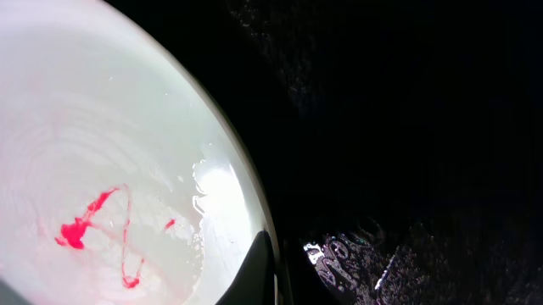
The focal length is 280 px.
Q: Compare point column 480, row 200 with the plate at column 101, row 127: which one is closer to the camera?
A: Point column 480, row 200.
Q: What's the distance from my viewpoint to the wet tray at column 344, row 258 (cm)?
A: 9.8 cm.
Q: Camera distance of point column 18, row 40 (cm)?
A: 10.2 cm.
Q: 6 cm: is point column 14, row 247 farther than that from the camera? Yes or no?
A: Yes.
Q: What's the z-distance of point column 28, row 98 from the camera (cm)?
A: 10.8 cm.
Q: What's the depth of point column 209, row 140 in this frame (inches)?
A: 3.7 in.
